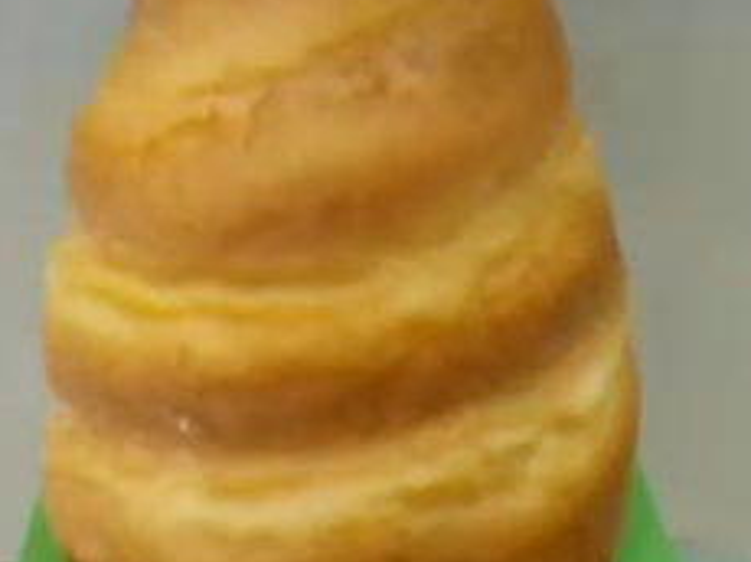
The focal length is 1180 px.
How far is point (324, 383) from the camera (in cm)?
10.3
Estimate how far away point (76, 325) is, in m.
0.111
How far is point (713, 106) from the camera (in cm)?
32.9
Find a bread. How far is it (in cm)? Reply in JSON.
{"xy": [334, 334], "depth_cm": 10.3}
